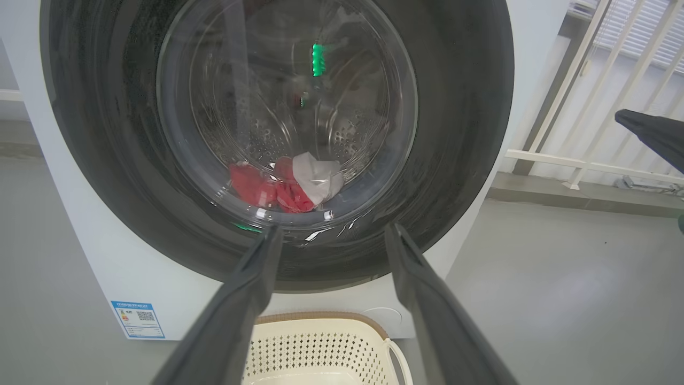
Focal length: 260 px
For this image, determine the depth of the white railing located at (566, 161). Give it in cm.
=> 142.8 cm
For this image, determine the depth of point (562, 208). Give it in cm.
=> 128.2 cm
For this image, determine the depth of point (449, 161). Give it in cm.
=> 31.0 cm
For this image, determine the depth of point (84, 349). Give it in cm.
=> 45.4 cm
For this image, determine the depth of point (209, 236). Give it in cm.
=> 34.4 cm
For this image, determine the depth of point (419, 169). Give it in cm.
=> 32.1 cm
